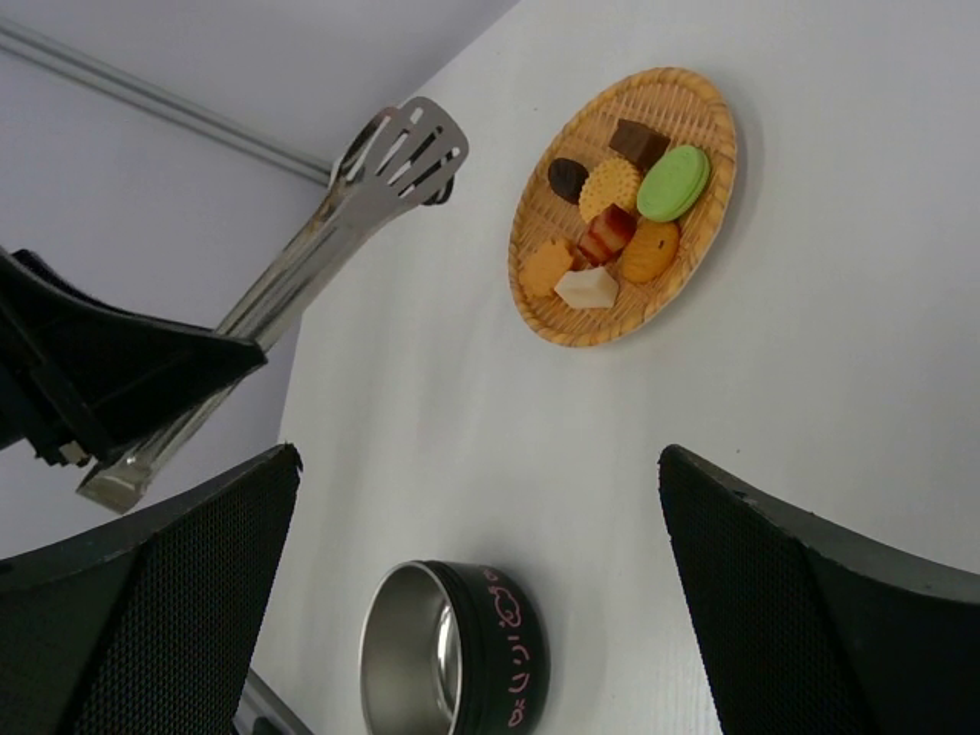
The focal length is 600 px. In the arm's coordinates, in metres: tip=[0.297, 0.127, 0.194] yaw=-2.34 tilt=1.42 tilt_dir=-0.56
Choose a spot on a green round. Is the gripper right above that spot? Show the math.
Green round: pixel (676, 182)
Spot straight below the gripper: (819, 536)
Error right in the image ≈ -0.020 m
Error up in the image ≈ 0.190 m
Image right, in the arm's axes = (cos(yaw), sin(yaw)) = (cos(-2.34), sin(-2.34)) = (-0.696, -0.718)
Image up, in the arm's axes = (-sin(yaw), cos(yaw)) = (0.718, -0.696)
Move = error right × image right + error up × image up = -0.020 × (-0.696, -0.718) + 0.190 × (0.718, -0.696) = (0.150, -0.118) m
Target = tip + move = (0.297, 0.127) + (0.150, -0.118) = (0.447, 0.009) m
Distance to move = √(0.150² + (-0.118)²) = 0.191 m
Lined up (within 0.02 m)? 0.191 ≥ 0.02, so no
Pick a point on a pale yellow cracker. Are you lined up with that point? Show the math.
Pale yellow cracker: pixel (614, 182)
Spot straight below the gripper: (819, 536)
Error right in the image ≈ -0.064 m
Error up in the image ≈ 0.224 m
Image right, in the arm's axes = (cos(yaw), sin(yaw)) = (cos(-2.34), sin(-2.34)) = (-0.696, -0.718)
Image up, in the arm's axes = (-sin(yaw), cos(yaw)) = (0.718, -0.696)
Move = error right × image right + error up × image up = -0.064 × (-0.696, -0.718) + 0.224 × (0.718, -0.696) = (0.205, -0.110) m
Target = tip + move = (0.297, 0.127) + (0.205, -0.110) = (0.502, 0.017) m
Distance to move = √(0.205² + (-0.110)²) = 0.233 m
Lined up (within 0.02 m)? 0.233 ≥ 0.02, so no
